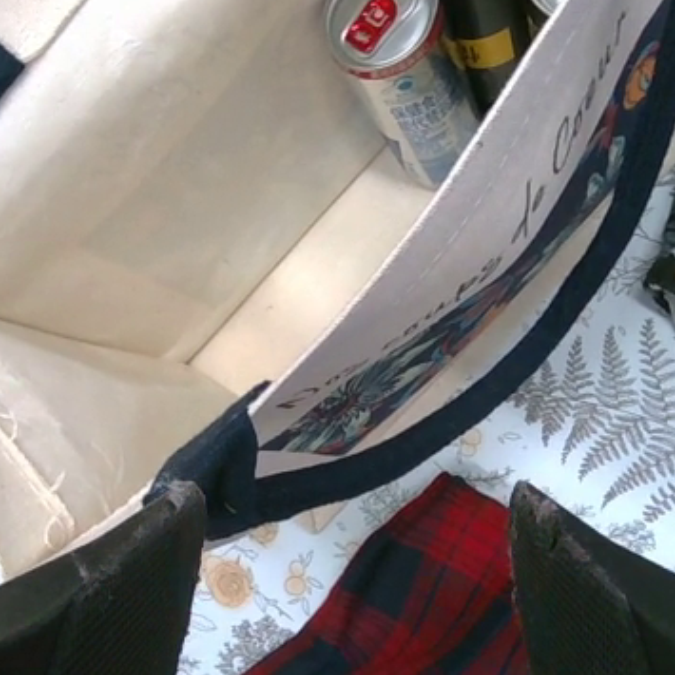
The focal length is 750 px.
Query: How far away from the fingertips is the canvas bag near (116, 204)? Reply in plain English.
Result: roughly 21.9 centimeters
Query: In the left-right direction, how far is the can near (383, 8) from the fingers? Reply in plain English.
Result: Something like 1.0 centimeters right.
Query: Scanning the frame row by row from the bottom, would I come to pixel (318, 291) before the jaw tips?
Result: No.
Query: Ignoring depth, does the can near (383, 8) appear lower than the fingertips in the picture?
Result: No.
